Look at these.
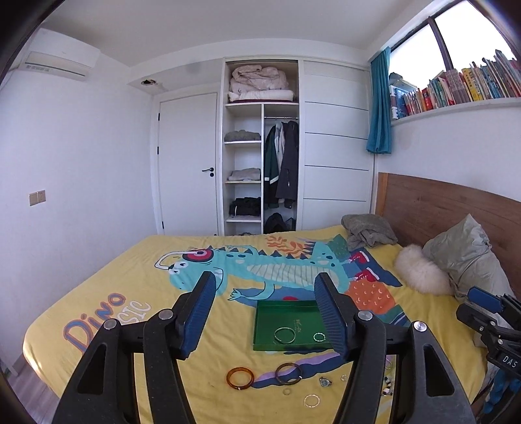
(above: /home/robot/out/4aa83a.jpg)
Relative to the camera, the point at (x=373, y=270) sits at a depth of 83.8 cm.
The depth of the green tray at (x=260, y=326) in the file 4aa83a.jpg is 62.8 cm.
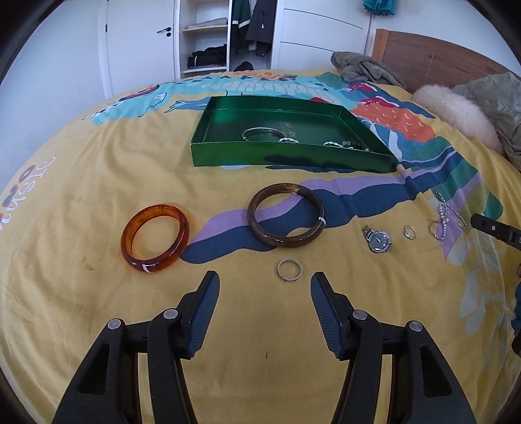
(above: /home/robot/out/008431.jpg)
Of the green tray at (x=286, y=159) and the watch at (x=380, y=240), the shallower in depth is the watch.
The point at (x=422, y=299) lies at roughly 14.3 cm from the camera.
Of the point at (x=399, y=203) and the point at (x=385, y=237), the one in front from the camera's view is the point at (x=385, y=237).
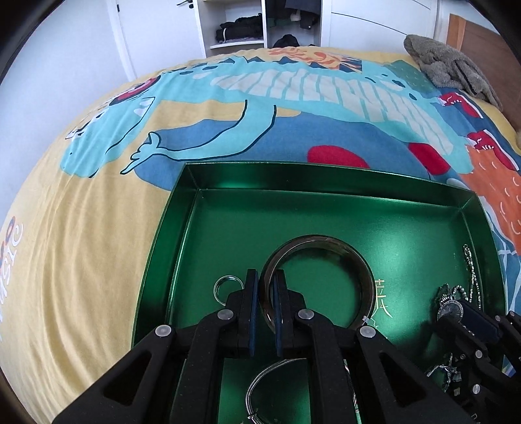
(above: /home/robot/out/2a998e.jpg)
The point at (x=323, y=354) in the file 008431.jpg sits 12.1 cm from the camera.
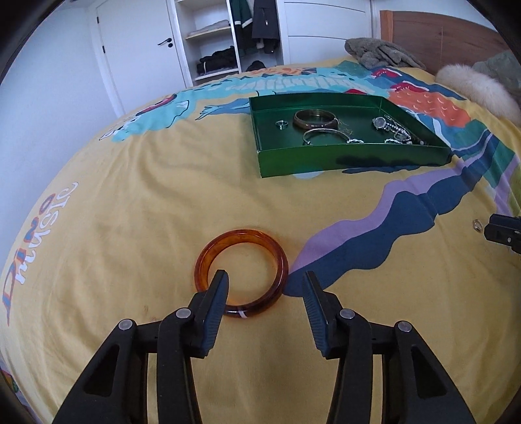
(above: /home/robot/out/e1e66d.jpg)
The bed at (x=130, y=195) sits 23.4 cm from the camera.
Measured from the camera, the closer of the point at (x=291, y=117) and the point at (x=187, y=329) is the point at (x=187, y=329).
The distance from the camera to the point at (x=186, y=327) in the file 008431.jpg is 6.9 cm.
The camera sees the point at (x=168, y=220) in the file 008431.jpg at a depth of 19.0 cm.
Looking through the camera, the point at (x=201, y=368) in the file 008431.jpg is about 10.9 cm away.
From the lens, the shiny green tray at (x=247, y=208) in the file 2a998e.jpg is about 15.9 cm away.
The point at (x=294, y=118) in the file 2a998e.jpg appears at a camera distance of 22.1 cm.
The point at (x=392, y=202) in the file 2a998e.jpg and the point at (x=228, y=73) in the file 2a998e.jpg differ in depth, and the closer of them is the point at (x=392, y=202) in the file 2a998e.jpg.
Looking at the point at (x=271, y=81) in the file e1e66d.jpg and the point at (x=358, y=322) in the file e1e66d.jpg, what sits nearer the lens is the point at (x=358, y=322) in the file e1e66d.jpg.
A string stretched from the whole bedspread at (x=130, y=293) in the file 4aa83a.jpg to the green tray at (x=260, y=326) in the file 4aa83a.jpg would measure 60.7 cm.
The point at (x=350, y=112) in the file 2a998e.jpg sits 22.6 cm from the camera.
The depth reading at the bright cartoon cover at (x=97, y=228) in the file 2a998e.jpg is 15.6 cm.
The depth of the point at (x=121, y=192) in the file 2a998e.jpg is 17.9 cm.
